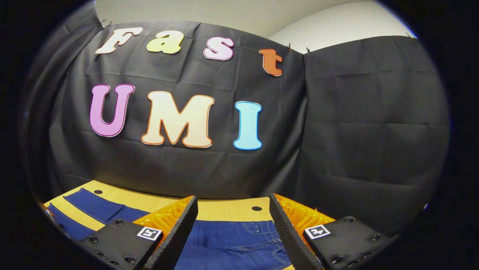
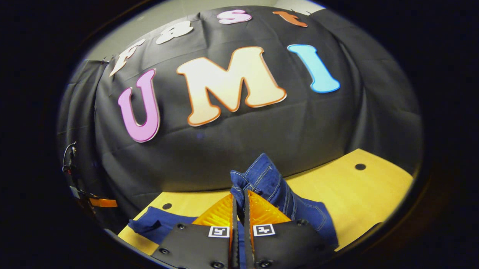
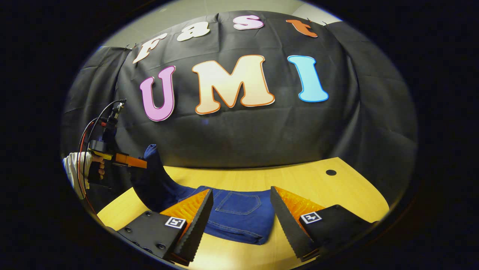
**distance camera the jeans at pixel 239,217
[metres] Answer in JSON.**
{"estimate_m": 0.279}

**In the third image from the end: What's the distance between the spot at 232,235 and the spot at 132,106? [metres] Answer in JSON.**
{"estimate_m": 0.750}

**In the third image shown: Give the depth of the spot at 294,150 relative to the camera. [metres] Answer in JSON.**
{"estimate_m": 0.545}

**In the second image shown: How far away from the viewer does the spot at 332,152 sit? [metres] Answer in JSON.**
{"estimate_m": 0.440}

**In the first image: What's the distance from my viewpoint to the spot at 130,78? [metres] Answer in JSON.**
{"estimate_m": 0.501}

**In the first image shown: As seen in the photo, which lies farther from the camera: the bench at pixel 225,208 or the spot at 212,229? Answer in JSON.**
{"estimate": "bench at pixel 225,208"}

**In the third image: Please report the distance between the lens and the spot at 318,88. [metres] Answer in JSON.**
{"estimate_m": 0.436}

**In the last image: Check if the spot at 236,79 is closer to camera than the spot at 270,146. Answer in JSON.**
{"estimate": true}

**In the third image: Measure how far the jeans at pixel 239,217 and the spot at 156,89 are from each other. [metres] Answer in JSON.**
{"estimate_m": 0.738}

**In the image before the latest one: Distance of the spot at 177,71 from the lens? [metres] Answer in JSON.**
{"estimate_m": 0.364}

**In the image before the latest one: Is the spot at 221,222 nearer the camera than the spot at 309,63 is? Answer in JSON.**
{"estimate": true}

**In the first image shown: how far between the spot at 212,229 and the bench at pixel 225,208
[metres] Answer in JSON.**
{"estimate_m": 0.203}

